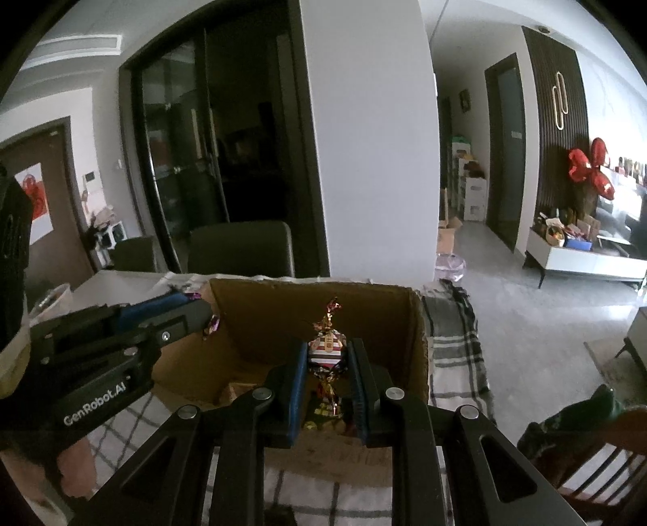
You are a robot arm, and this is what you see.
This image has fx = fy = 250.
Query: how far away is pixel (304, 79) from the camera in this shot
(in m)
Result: roughly 0.909 meters
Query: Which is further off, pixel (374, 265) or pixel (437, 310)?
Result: pixel (374, 265)
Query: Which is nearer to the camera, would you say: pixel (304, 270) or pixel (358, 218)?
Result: pixel (358, 218)
